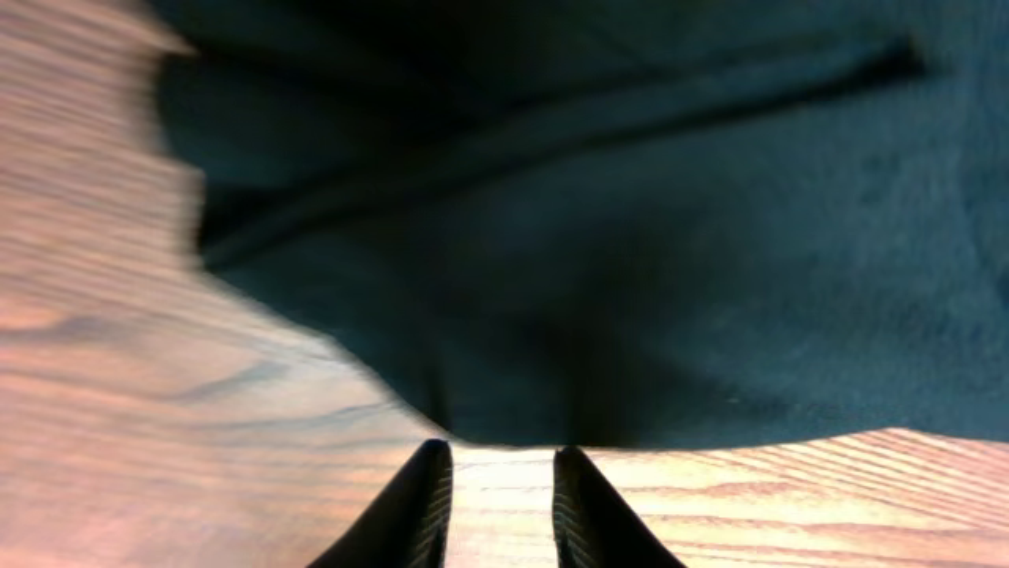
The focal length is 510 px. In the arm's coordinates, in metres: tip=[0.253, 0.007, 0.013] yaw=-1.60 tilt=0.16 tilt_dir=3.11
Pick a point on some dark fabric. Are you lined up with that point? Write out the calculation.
Dark fabric: at (628, 213)
Going straight down, the gripper lands at: (502, 369)
Gap right in the picture ≈ 0.023 m
Gap up in the picture ≈ 0.040 m
Picture right, in the arm's axes = (cos(yaw), sin(yaw)) = (cos(-1.60), sin(-1.60)) = (-0.029, -1.000)
Picture up, in the arm's axes = (-sin(yaw), cos(yaw)) = (1.000, -0.029)
Move = gap right * picture right + gap up * picture up = 0.023 * (-0.029, -1.000) + 0.040 * (1.000, -0.029) = (0.039, -0.024) m
Goal = tip + move = (0.253, 0.007) + (0.039, -0.024) = (0.292, -0.017) m
Distance to move = sqrt(0.039^2 + (-0.024)^2) = 0.046 m
Lined up (within 0.02 m)? 0.046 >= 0.02, so no
